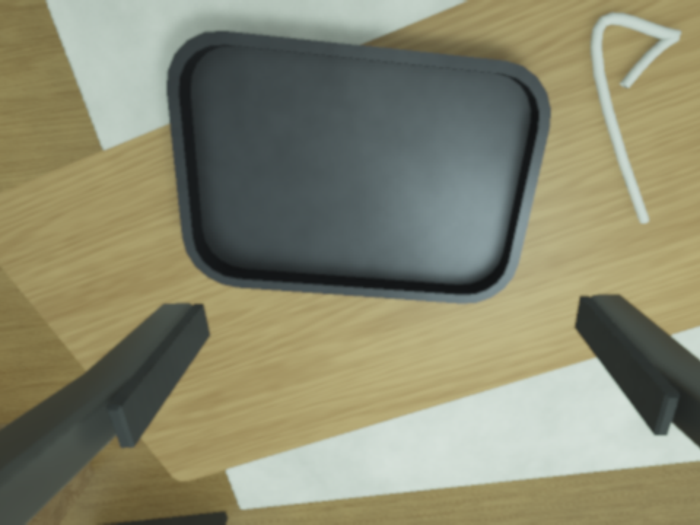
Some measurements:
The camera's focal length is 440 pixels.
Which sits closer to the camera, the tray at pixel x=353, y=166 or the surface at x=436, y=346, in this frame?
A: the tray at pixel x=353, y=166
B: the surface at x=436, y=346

A: the tray at pixel x=353, y=166

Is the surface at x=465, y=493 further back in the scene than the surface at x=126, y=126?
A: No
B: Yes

B: Yes

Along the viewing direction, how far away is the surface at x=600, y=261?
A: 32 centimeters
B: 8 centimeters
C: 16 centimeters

A: 32 centimeters

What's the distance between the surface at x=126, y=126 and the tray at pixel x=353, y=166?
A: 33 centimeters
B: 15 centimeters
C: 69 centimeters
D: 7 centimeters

B: 15 centimeters

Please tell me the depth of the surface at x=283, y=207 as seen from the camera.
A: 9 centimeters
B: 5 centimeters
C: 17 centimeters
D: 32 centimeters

D: 32 centimeters

